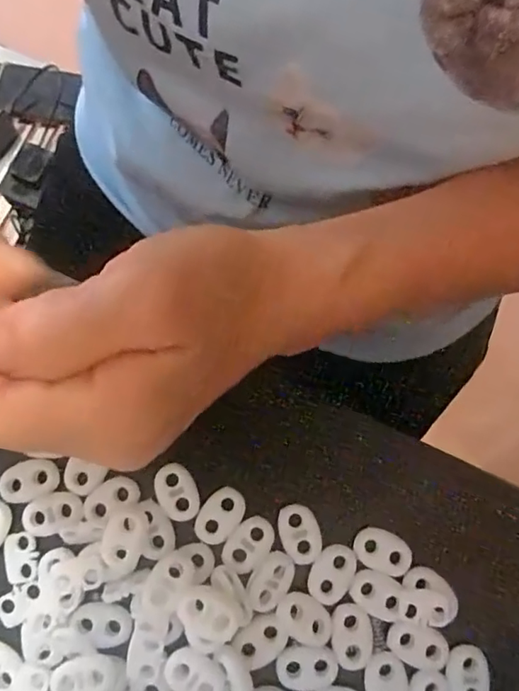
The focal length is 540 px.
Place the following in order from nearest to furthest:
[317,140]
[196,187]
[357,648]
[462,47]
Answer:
[462,47] < [357,648] < [317,140] < [196,187]

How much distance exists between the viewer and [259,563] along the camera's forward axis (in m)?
0.198

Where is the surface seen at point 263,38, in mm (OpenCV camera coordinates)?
(1, -111, 203)

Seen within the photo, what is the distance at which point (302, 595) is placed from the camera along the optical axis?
197mm

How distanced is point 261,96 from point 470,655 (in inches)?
9.14

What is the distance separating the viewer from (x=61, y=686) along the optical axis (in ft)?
0.597

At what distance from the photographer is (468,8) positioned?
16.4cm

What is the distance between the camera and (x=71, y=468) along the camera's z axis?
208 mm

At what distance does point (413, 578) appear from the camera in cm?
20.0

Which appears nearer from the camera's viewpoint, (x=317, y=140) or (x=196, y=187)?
(x=317, y=140)

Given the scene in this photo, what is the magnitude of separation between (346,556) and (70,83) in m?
0.713

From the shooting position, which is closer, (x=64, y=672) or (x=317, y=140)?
(x=64, y=672)

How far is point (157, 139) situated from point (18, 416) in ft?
0.719

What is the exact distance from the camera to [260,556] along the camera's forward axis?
0.652 feet

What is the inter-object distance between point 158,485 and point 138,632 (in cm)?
5.2

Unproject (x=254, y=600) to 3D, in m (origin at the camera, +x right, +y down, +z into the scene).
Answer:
(-0.002, 0.094, 0.193)

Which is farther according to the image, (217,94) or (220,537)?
(217,94)

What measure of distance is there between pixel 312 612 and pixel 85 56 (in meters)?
0.361

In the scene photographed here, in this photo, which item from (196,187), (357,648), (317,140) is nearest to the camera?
(357,648)

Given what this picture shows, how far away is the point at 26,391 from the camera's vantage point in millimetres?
146

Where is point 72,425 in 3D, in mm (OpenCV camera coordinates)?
(-49, 21, 141)

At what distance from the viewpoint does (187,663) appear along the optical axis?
0.183m

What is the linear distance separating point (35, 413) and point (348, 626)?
137 mm
